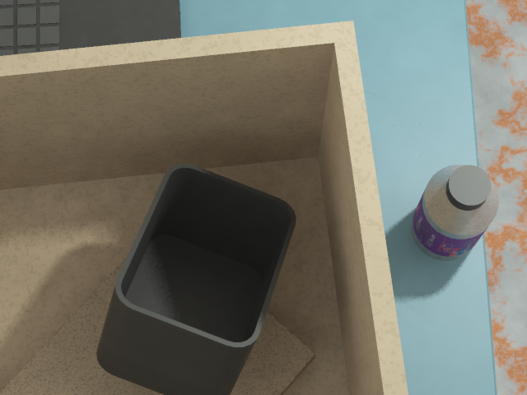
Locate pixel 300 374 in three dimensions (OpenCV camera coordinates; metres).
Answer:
(0.028, 0.134, 0.833)

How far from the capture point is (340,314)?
0.84 meters

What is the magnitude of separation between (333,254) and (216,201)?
0.362 ft

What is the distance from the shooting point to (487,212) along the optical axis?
792 mm

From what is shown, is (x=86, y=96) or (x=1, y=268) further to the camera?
(x=1, y=268)

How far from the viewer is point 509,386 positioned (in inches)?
58.96

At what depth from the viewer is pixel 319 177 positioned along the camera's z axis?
89.0 cm

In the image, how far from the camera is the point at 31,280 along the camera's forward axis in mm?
865

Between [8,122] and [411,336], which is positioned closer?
[8,122]

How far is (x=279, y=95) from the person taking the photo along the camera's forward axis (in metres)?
0.76

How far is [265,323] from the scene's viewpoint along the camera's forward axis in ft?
2.71

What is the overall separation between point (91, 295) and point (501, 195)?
0.88 m

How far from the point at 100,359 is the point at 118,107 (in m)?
0.17

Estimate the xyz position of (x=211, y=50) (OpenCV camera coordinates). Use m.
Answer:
(-0.033, -0.092, 0.686)

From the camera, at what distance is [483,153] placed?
1.60 m

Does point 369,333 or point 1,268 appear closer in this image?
point 369,333

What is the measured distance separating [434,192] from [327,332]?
14.3 cm
